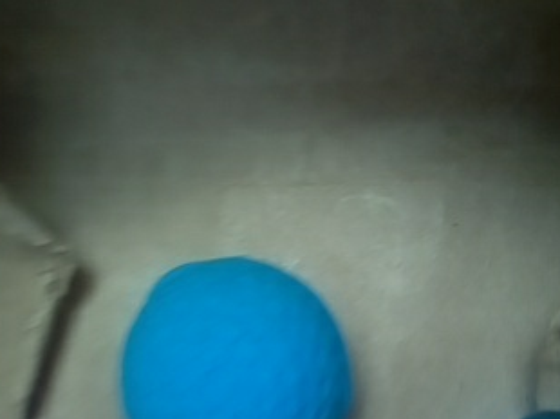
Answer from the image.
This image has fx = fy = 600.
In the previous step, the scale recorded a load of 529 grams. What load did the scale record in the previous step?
529 grams

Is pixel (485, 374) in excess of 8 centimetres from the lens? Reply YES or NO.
YES

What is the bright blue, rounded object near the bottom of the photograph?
It appears to be a ball.

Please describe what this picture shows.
The picture shows a bright blue ball near the bottom on a plain greyish-beige surface, with a pale, rough-edged piece at the left and dimmer lighting toward the top.

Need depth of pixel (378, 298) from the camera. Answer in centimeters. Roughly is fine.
13

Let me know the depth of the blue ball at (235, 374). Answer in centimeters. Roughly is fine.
9

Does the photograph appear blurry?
Yes, the photograph appears blurry.

